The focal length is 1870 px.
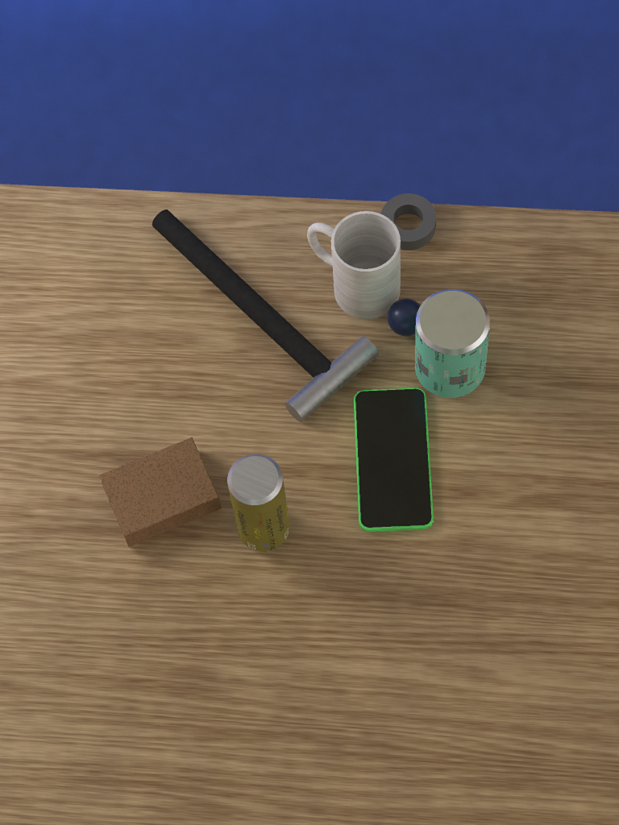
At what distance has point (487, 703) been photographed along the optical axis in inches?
71.58

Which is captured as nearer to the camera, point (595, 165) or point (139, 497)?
point (139, 497)

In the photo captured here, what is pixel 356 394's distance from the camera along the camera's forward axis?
1.95 m

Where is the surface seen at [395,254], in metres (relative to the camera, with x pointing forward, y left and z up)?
(1.909, -0.087, 0.161)

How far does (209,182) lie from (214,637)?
0.90 metres

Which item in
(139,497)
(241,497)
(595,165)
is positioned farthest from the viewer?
(595,165)

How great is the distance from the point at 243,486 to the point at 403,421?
0.23 meters

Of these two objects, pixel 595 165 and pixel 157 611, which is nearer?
pixel 157 611

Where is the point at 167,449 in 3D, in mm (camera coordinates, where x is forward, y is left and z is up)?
(1910, 145, -38)

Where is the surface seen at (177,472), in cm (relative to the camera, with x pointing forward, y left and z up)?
(189.9, 13.4, -6.1)

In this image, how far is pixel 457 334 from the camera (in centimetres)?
186.3

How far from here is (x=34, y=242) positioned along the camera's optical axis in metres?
2.06

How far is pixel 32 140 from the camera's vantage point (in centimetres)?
250.9

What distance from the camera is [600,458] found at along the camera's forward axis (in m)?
1.92

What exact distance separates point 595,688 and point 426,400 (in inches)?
13.70

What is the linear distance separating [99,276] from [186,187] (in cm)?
58.1

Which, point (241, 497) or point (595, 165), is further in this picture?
point (595, 165)

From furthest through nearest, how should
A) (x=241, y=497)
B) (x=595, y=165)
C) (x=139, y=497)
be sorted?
(x=595, y=165)
(x=139, y=497)
(x=241, y=497)

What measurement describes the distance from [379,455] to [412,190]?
71.9 centimetres

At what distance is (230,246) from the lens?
2042 millimetres

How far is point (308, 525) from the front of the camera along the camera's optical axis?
1903 millimetres

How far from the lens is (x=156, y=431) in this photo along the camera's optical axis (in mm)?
1954

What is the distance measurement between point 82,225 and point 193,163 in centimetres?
49.4
